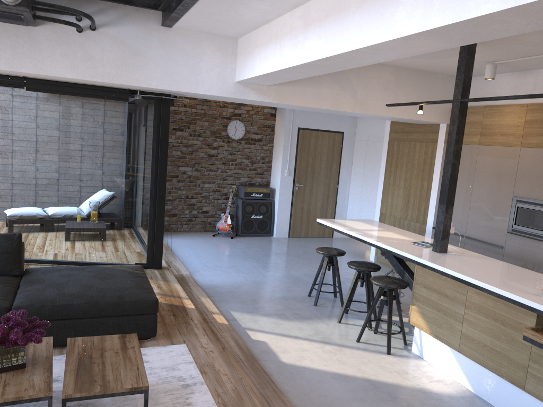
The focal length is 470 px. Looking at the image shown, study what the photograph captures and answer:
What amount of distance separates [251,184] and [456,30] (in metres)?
7.04

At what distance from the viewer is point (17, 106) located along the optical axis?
5207 mm

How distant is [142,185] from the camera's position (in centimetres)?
547

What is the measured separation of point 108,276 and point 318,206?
584cm

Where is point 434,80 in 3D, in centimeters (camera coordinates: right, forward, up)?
(209, 606, 168)

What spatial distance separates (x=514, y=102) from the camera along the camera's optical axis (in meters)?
5.53

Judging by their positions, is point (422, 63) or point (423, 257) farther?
point (422, 63)

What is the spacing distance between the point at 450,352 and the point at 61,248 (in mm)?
4310

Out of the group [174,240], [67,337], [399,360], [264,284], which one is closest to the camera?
[67,337]

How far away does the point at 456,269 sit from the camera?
12.7 feet

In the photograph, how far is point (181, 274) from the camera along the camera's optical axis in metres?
5.81

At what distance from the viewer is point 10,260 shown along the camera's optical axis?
12.5 feet

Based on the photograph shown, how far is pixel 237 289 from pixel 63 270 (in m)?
2.24

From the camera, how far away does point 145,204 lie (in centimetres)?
551

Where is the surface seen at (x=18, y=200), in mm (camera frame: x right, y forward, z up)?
(-2887, 5361, 122)

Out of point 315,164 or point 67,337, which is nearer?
point 67,337

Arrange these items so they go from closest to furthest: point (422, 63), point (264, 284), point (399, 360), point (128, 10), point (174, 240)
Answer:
point (399, 360) < point (128, 10) < point (422, 63) < point (264, 284) < point (174, 240)

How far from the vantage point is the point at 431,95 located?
608 centimetres

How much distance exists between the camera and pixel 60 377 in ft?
9.91

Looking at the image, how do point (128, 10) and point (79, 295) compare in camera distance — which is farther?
point (128, 10)

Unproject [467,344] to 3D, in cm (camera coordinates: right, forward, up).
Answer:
(153, 366, -104)

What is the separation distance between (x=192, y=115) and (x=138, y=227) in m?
3.55

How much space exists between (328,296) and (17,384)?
401 centimetres
